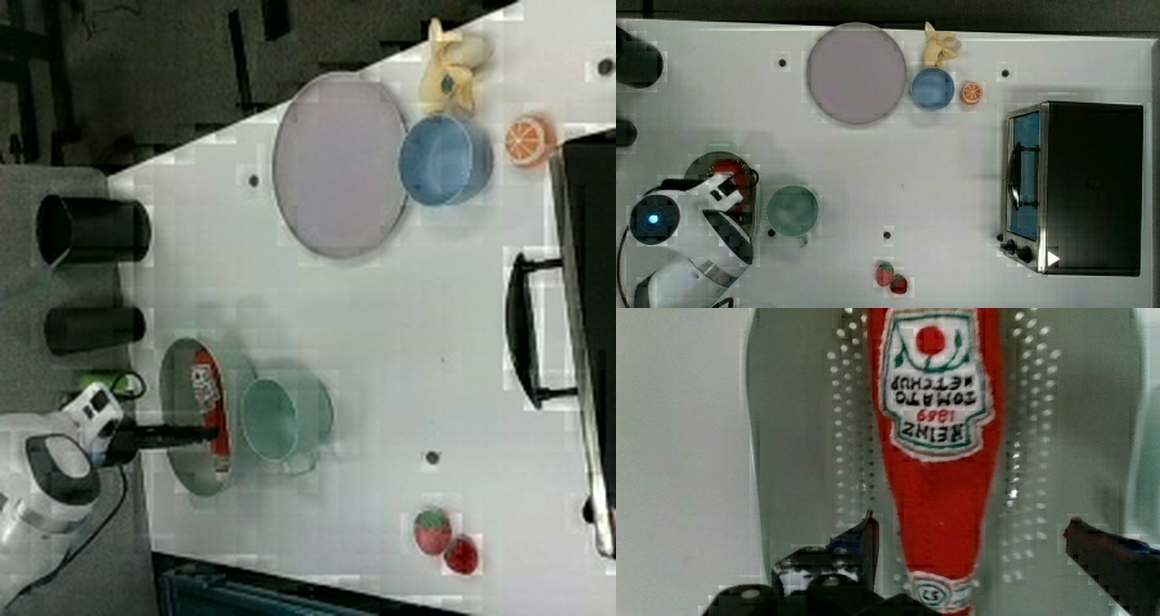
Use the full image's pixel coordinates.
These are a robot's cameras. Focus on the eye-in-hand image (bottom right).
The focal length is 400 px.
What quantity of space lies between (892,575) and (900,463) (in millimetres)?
78

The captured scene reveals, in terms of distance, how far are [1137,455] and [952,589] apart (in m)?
0.114

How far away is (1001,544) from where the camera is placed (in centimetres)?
21.1

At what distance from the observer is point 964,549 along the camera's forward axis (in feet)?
0.582

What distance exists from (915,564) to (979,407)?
7.6cm

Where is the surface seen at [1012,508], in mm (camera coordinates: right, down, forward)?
(63, 27, 208)

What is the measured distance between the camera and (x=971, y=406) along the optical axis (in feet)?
0.533

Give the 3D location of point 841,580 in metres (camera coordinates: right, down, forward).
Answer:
(-0.014, 0.032, 0.102)

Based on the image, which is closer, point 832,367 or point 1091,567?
point 1091,567

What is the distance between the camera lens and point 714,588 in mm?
215

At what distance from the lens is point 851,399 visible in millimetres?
209

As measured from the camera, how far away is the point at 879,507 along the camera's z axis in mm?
215

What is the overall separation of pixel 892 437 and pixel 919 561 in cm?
5.8

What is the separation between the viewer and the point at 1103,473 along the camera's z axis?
20.0 cm

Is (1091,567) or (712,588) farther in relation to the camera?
(712,588)

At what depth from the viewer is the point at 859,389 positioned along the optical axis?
20.7 cm

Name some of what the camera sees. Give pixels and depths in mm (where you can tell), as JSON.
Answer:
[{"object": "strainer", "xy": [809, 437]}, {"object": "ketchup", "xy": [937, 456], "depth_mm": 169}]
